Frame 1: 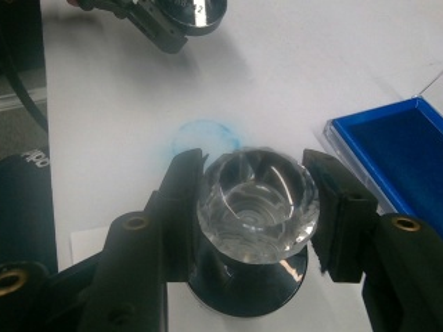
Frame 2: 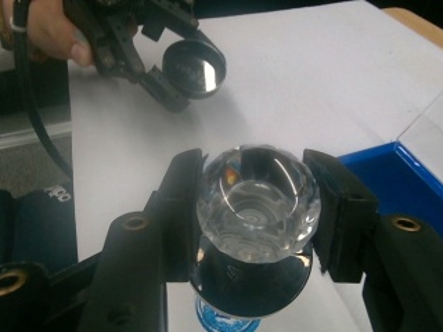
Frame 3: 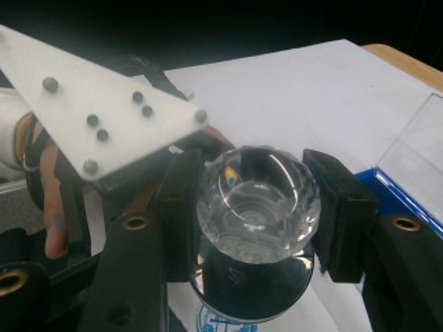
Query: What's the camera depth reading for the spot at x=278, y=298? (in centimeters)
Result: Approx. 9.5 cm.
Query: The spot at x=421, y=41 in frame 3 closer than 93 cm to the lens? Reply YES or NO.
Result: NO.
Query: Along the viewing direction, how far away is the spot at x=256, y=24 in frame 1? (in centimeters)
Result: Approx. 31.4 cm.
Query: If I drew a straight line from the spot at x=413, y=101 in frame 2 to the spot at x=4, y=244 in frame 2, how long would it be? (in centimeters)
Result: Approx. 43.6 cm.
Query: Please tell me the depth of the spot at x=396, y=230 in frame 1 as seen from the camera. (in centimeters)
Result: Approx. 6.7 cm.
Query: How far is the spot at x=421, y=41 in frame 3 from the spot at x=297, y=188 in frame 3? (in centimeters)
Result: Approx. 155.0 cm.
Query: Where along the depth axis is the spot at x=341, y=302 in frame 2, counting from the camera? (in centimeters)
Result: Approx. 19.2 cm.
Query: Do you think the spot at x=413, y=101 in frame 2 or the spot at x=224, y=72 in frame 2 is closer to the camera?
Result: The spot at x=224, y=72 in frame 2.
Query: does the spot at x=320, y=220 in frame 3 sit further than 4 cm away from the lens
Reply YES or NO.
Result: YES.
